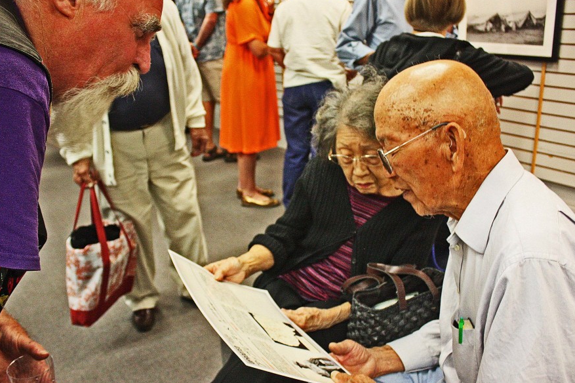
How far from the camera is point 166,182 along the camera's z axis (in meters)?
2.95

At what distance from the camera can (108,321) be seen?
3107mm

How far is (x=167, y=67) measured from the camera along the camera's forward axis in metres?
2.65

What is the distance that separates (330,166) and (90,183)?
4.36 ft

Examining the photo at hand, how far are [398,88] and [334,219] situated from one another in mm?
794

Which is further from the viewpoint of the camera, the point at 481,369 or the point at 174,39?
the point at 174,39

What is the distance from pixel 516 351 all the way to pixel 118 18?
915 millimetres

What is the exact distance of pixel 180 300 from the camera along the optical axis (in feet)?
10.8

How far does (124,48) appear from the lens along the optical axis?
3.22 feet

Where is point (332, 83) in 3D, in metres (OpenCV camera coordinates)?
(0.33, -0.80, 4.02)

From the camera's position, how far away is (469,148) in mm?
1120

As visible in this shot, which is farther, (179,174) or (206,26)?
(206,26)

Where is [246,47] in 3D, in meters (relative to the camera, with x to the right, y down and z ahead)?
(-0.33, -1.17, 4.42)

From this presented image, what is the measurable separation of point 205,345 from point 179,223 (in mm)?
687

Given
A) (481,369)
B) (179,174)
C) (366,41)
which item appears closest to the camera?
(481,369)

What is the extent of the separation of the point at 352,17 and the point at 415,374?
2463mm

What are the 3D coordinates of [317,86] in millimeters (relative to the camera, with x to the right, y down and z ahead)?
(224, -776, 4037)

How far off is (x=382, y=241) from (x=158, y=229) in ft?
9.81

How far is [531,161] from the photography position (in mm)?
3614

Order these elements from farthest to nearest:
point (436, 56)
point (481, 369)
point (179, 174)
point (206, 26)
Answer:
1. point (206, 26)
2. point (179, 174)
3. point (436, 56)
4. point (481, 369)

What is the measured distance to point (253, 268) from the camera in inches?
72.1

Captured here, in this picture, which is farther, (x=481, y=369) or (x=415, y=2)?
(x=415, y=2)

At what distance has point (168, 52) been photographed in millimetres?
2648
